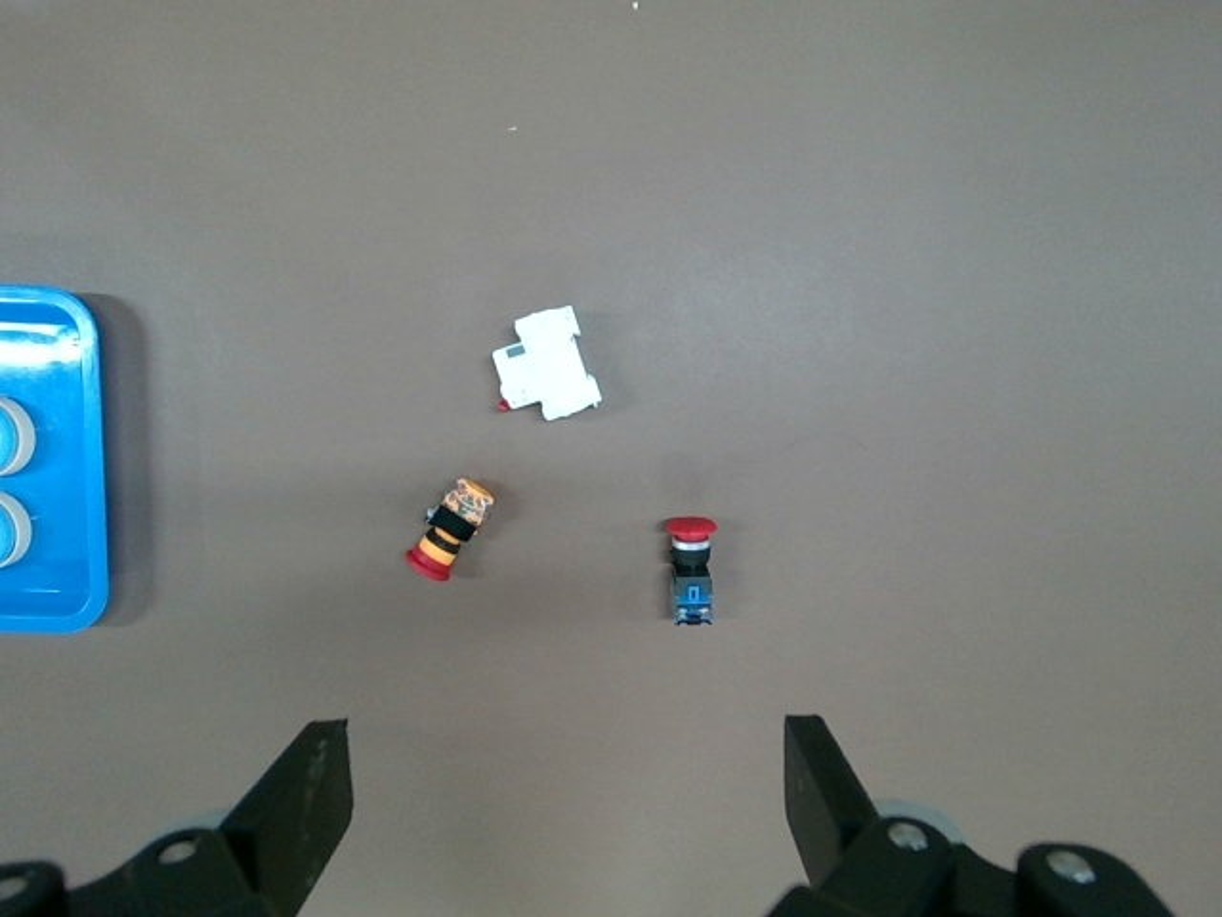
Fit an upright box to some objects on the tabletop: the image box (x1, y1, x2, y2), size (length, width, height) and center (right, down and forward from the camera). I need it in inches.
blue toy figure: [666, 516, 718, 625]; [3.1, 1.2, 1.4]; [2.4, 3.3, 22.5] in

